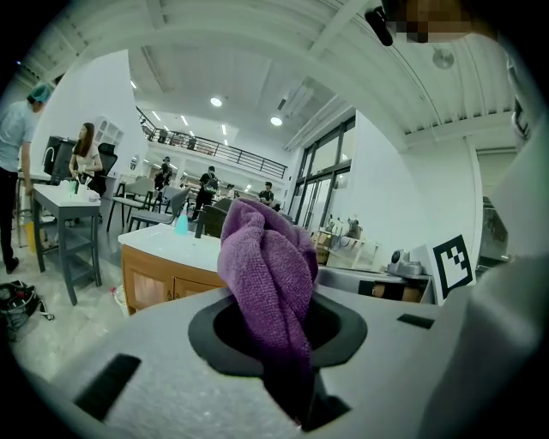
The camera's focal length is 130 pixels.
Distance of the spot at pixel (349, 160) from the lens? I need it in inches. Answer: 119.9 in
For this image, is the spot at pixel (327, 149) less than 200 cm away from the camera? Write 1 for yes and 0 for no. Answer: 0
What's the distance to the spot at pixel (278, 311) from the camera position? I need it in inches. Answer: 2.4 in
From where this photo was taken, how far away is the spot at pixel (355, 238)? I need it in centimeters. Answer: 151.2 cm
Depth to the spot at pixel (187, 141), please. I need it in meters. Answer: 4.875 m
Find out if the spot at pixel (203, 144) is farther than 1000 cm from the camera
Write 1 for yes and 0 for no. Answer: 0
